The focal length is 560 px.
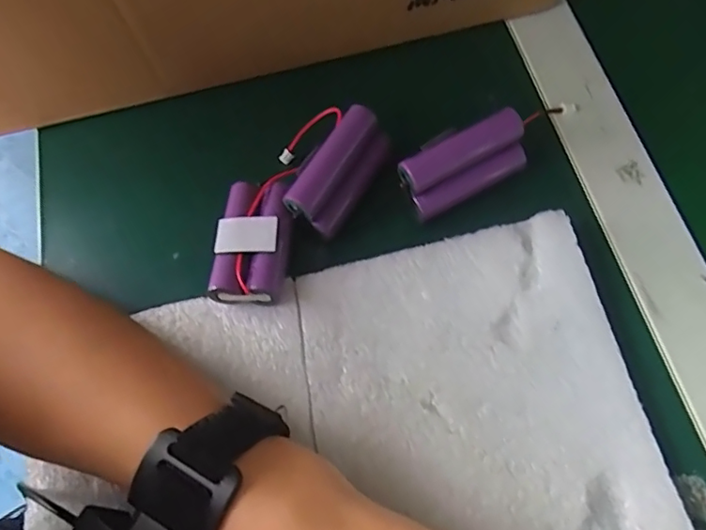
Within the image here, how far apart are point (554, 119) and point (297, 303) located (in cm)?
17.9

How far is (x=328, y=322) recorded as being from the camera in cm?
27.3

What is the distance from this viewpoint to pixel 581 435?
9.72 inches

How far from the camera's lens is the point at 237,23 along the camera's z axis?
350 mm

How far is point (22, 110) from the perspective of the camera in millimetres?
318

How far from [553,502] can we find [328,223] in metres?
0.17

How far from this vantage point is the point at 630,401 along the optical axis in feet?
0.82

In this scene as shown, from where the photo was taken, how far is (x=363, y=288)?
0.28 m

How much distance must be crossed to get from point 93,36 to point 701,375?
1.126 ft

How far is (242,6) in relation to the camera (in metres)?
0.34

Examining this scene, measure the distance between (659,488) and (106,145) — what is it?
0.34m

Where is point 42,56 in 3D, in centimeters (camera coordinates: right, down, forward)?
(-16.0, -10.7, 28.4)

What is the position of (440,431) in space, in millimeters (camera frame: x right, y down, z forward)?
(40, 76, 253)

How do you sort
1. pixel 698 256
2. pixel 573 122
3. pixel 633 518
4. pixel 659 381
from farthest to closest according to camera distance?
pixel 573 122 → pixel 698 256 → pixel 659 381 → pixel 633 518

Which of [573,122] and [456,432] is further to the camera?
[573,122]

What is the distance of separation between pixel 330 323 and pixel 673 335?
16.5 centimetres

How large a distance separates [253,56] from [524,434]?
0.30 m

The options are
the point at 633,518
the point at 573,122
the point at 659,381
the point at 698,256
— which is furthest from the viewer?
the point at 573,122

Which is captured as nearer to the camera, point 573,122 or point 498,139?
point 498,139

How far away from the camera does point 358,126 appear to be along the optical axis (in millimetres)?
292

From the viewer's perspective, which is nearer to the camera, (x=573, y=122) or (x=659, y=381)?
(x=659, y=381)

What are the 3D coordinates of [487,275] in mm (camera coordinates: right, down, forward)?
(66, 5, 274)

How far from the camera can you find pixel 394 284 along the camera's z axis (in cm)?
27.8
